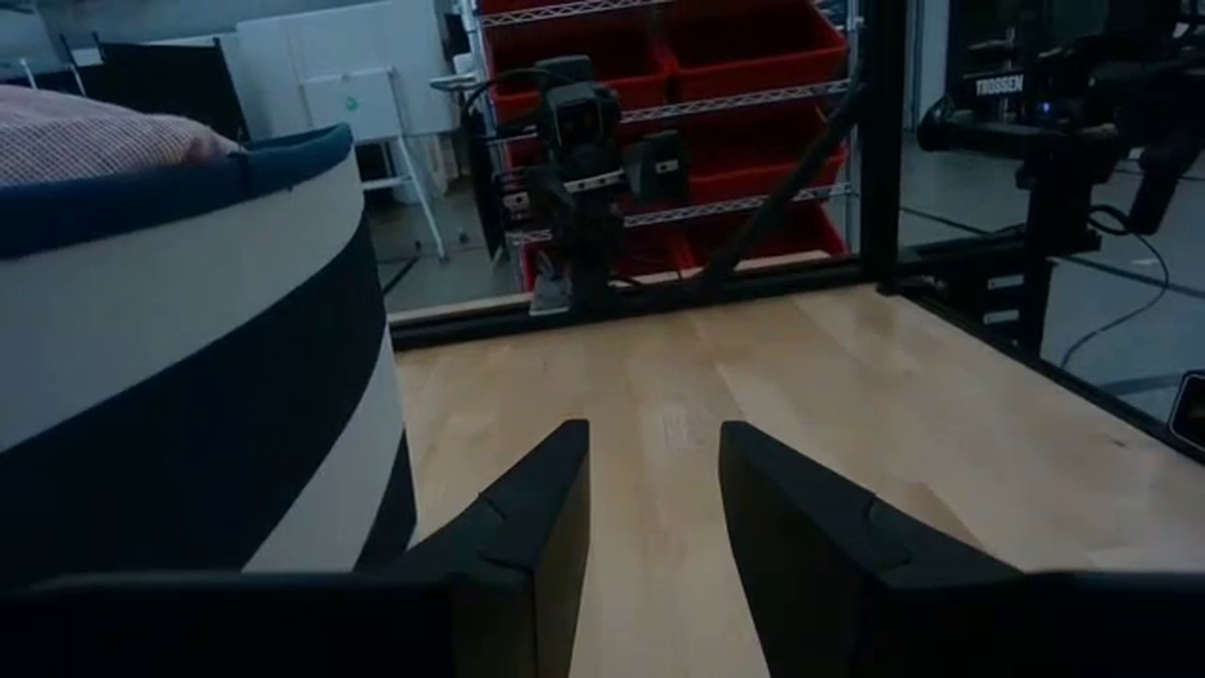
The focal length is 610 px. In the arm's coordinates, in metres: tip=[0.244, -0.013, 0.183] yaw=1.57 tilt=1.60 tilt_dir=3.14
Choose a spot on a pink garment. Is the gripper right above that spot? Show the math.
Pink garment: pixel (72, 138)
Spot straight below the gripper: below the picture
Error right in the picture ≈ -0.100 m
Error up in the picture ≈ 0.018 m
Picture right, in the arm's axes = (cos(yaw), sin(yaw)) = (cos(1.57), sin(1.57)) = (0.001, 1.000)
Picture up, in the arm's axes = (-sin(yaw), cos(yaw)) = (-1.000, 0.001)
Move = error right × picture right + error up × picture up = -0.100 × (0.001, 1.000) + 0.018 × (-1.000, 0.001) = (-0.018, -0.100) m
New position = tip + move = (0.244, -0.013) + (-0.018, -0.100) = (0.226, -0.113) m
Distance to move = √((-0.018)² + (-0.100)²) = 0.102 m
Lined up (within 0.02 m)? 0.102 ≥ 0.02, so no
